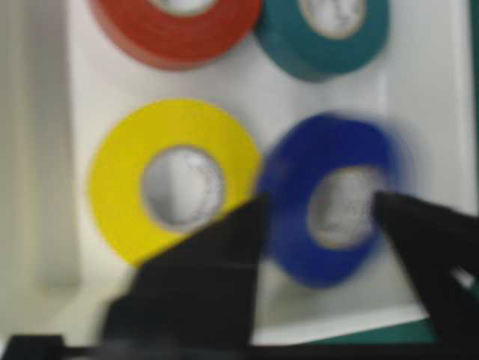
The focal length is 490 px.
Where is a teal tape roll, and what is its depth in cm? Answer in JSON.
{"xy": [319, 39], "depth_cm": 22.8}
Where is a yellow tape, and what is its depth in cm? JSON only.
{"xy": [168, 124], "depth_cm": 20.1}
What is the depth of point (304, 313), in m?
0.210
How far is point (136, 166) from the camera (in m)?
0.196
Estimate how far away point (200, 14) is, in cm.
20.7
